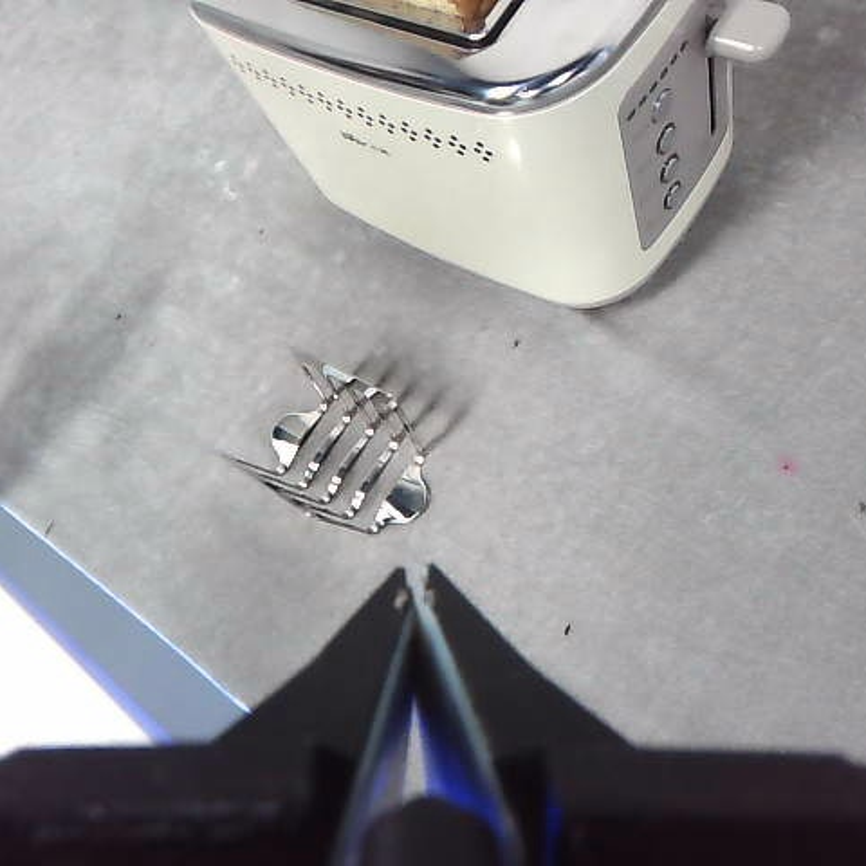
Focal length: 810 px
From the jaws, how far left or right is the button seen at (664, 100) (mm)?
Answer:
For the button seen at (664, 100): 104 mm to the right.
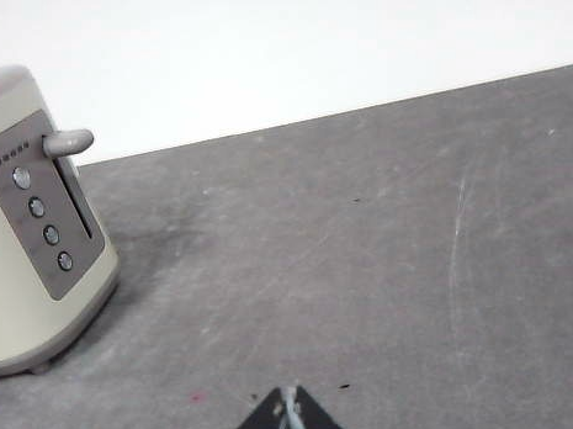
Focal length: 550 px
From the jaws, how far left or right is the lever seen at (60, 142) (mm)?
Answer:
For the lever seen at (60, 142): 151 mm to the left.
